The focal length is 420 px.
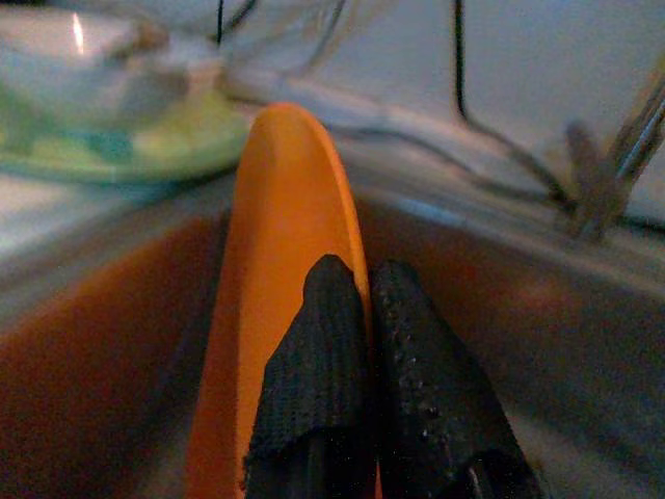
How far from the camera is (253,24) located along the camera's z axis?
15.53 inches

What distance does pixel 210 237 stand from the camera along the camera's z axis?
0.243 meters

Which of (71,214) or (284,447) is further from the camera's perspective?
(71,214)

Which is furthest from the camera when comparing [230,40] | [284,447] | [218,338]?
[230,40]

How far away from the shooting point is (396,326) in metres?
0.071

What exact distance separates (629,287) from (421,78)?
23.2 cm

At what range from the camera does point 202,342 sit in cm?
25.6

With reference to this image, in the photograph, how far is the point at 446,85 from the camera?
0.357 metres

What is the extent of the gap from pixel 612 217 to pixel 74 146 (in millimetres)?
365

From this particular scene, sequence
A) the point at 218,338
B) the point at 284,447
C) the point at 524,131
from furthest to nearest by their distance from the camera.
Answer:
the point at 524,131 > the point at 218,338 > the point at 284,447

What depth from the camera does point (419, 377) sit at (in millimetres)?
62

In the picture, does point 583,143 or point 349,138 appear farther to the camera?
point 349,138

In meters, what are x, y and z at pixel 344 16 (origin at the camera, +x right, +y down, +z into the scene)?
(0.011, -0.201, 0.364)

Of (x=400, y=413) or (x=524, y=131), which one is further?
(x=524, y=131)

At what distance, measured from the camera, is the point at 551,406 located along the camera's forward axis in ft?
1.102

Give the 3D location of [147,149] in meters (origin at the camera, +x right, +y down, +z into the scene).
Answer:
(-0.124, -0.063, 0.275)

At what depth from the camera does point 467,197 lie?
0.335m

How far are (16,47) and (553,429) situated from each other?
45.0 cm

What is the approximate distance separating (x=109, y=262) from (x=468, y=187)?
278 mm

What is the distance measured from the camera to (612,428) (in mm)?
321

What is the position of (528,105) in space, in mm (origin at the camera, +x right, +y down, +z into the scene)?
(163, -114, 339)

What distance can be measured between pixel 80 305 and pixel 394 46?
0.317 metres

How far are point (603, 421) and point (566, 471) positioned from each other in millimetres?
51
